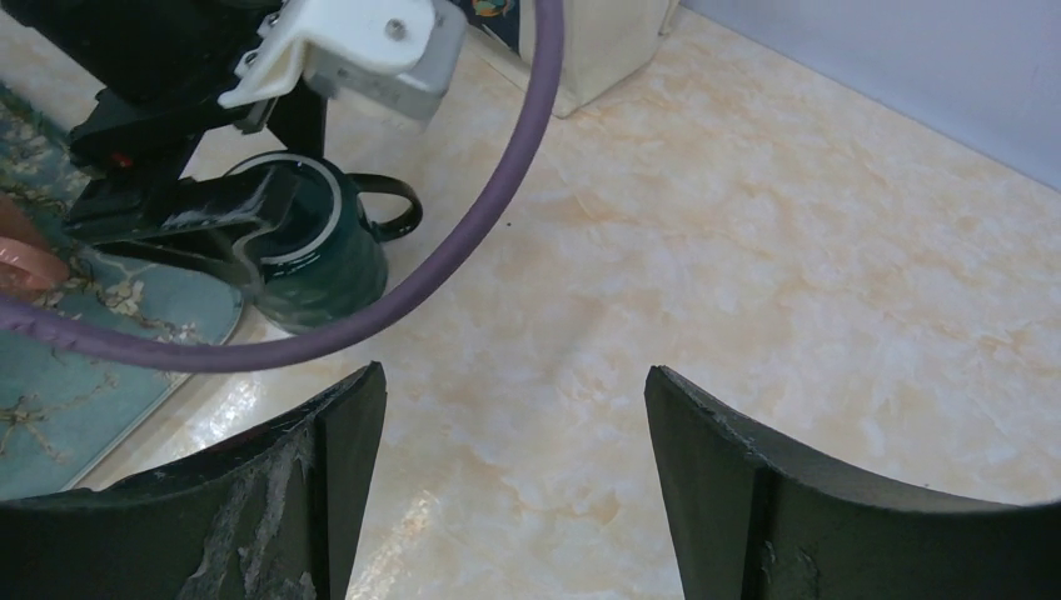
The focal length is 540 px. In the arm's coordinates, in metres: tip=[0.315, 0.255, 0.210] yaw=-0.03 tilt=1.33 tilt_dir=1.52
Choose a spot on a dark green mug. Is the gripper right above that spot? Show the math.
Dark green mug: pixel (318, 259)
Where the gripper would land: (495, 482)
Offset right in the image ≈ -0.096 m
Offset up in the image ≈ 0.096 m
Image right, in the arm's axes = (cos(yaw), sin(yaw)) = (cos(-0.03), sin(-0.03)) = (1.000, -0.030)
Image up, in the arm's axes = (-sin(yaw), cos(yaw)) = (0.030, 1.000)
Move = offset right × image right + offset up × image up = -0.096 × (1.000, -0.030) + 0.096 × (0.030, 1.000) = (-0.093, 0.099) m
Target = tip + move = (0.315, 0.255) + (-0.093, 0.099) = (0.222, 0.354) m
Distance to move = √((-0.093)² + 0.099²) = 0.136 m
Lined up (within 0.02 m)? 0.136 ≥ 0.02, so no
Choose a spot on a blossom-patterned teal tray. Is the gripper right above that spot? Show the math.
Blossom-patterned teal tray: pixel (79, 400)
Where the gripper would land: (495, 482)
Offset right in the image ≈ -0.244 m
Offset up in the image ≈ 0.042 m
Image right, in the arm's axes = (cos(yaw), sin(yaw)) = (cos(-0.03), sin(-0.03)) = (1.000, -0.030)
Image up, in the arm's axes = (-sin(yaw), cos(yaw)) = (0.030, 1.000)
Move = offset right × image right + offset up × image up = -0.244 × (1.000, -0.030) + 0.042 × (0.030, 1.000) = (-0.243, 0.049) m
Target = tip + move = (0.315, 0.255) + (-0.243, 0.049) = (0.072, 0.304) m
Distance to move = √((-0.243)² + 0.049²) = 0.248 m
Lined up (within 0.02 m)? 0.248 ≥ 0.02, so no
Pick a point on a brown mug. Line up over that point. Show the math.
Brown mug: pixel (34, 271)
Where the gripper would land: (495, 482)
Offset right in the image ≈ -0.249 m
Offset up in the image ≈ 0.095 m
Image right, in the arm's axes = (cos(yaw), sin(yaw)) = (cos(-0.03), sin(-0.03)) = (1.000, -0.030)
Image up, in the arm's axes = (-sin(yaw), cos(yaw)) = (0.030, 1.000)
Move = offset right × image right + offset up × image up = -0.249 × (1.000, -0.030) + 0.095 × (0.030, 1.000) = (-0.246, 0.102) m
Target = tip + move = (0.315, 0.255) + (-0.246, 0.102) = (0.069, 0.357) m
Distance to move = √((-0.246)² + 0.102²) = 0.266 m
Lined up already (within 0.02 m)? 0.266 ≥ 0.02, so no
